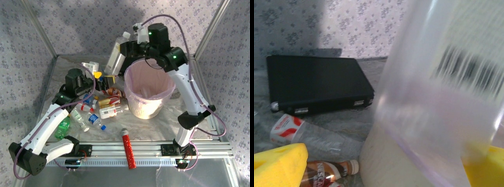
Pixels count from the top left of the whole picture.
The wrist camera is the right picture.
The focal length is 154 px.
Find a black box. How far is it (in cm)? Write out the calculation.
Pixel: (316, 81)
Endpoints: (268, 85), (371, 85)
Size in the image = 371 - 268 = 103 px
Physical size ~ 29.3 cm
Distance from the camera = focal length * physical size / size in the image = 154 * 29.3 / 103 = 43.8 cm
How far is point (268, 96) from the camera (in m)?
0.43
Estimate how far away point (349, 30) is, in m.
0.60
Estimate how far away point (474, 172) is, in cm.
8.1
